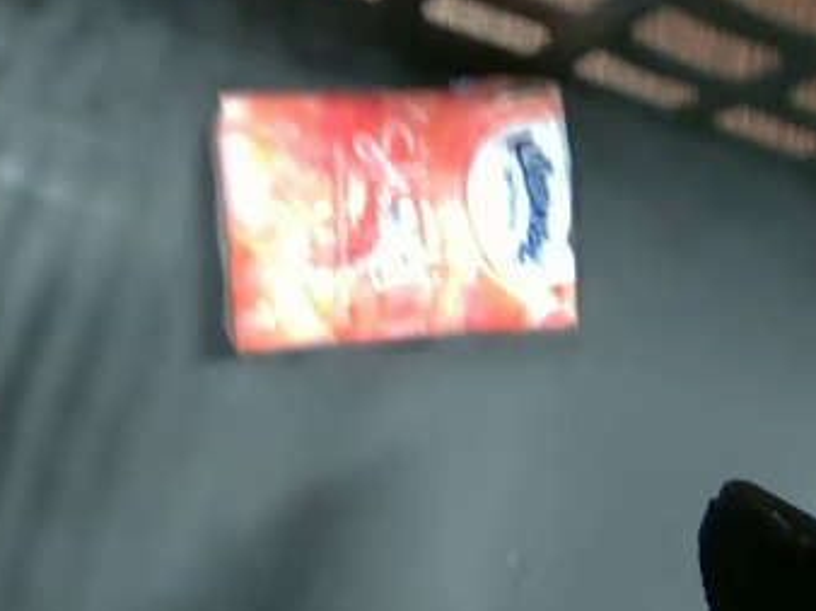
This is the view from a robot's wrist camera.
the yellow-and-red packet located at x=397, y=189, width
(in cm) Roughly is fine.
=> Just about 5cm.
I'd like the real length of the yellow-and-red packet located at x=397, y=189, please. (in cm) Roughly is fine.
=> Probably 7cm.
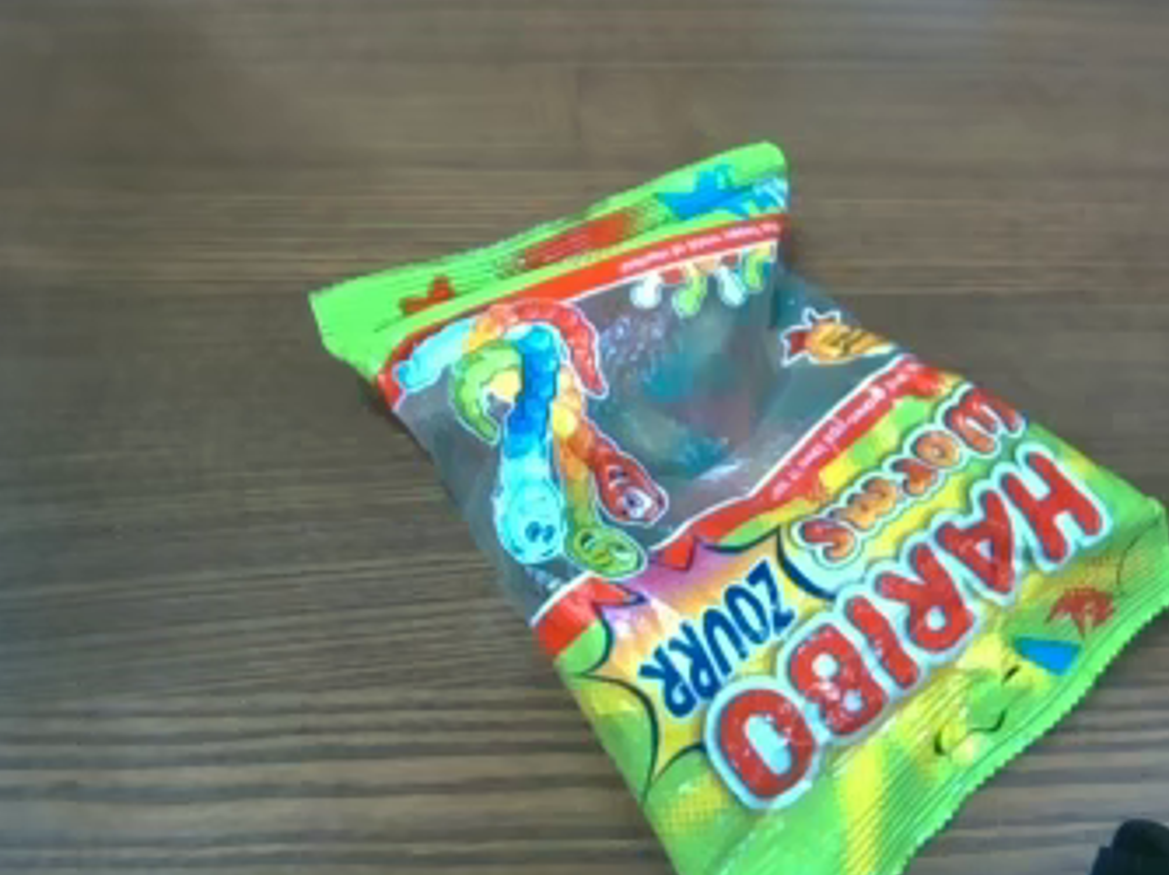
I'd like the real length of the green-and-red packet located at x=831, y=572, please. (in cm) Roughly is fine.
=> Probably 16cm.
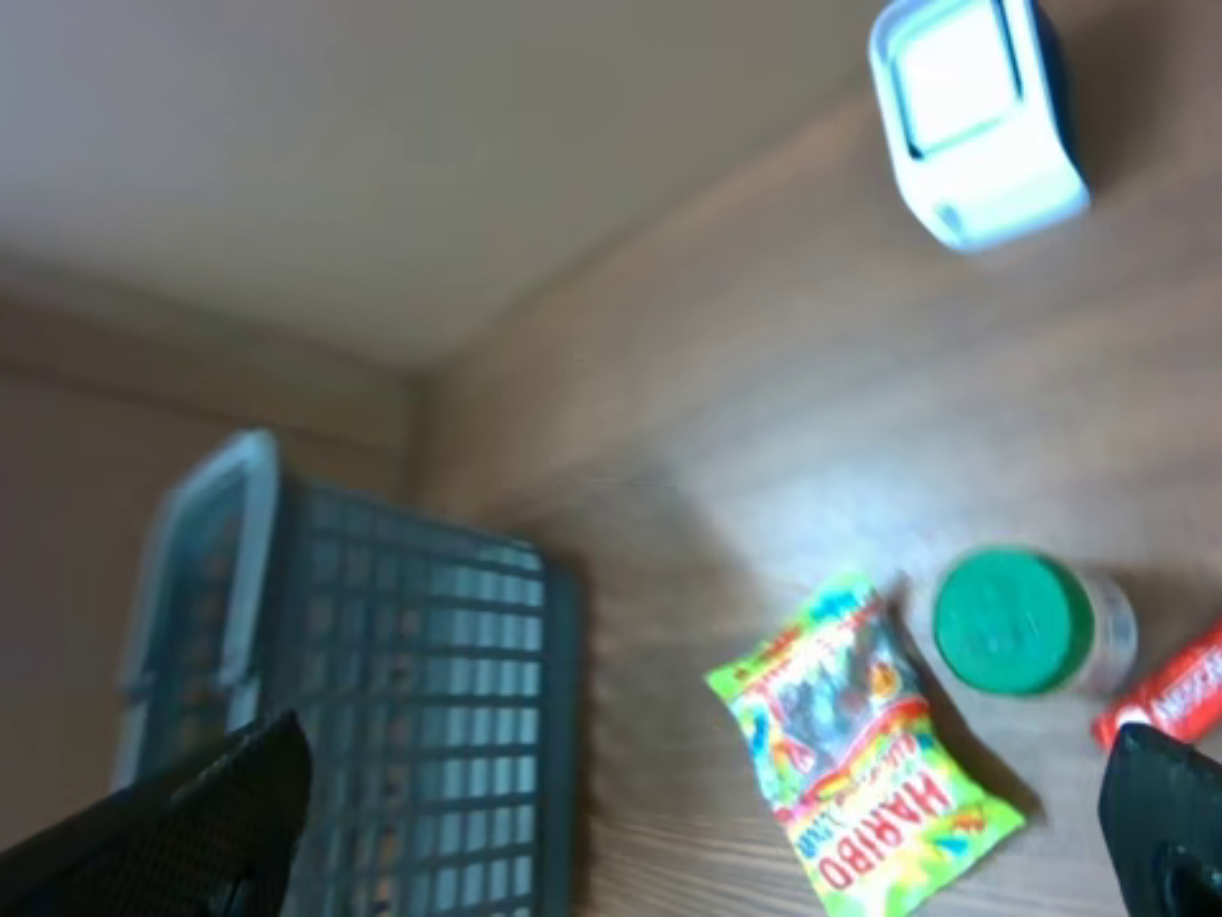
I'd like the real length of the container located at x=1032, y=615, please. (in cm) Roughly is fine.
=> Probably 9cm.
